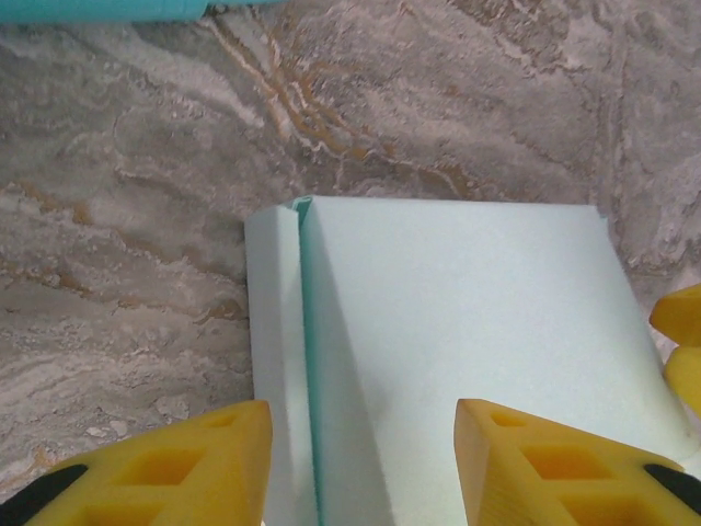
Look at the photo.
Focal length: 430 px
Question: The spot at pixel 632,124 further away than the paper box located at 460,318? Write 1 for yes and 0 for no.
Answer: 1

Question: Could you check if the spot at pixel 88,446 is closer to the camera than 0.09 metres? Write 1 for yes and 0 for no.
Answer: 0

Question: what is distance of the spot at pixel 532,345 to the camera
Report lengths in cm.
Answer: Roughly 13.9 centimetres.

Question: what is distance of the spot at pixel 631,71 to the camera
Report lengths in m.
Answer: 0.287 metres, roughly.

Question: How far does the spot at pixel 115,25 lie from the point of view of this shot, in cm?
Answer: Maybe 12.6 centimetres.

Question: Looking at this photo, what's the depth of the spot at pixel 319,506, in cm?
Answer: I'd say 11.4 centimetres.

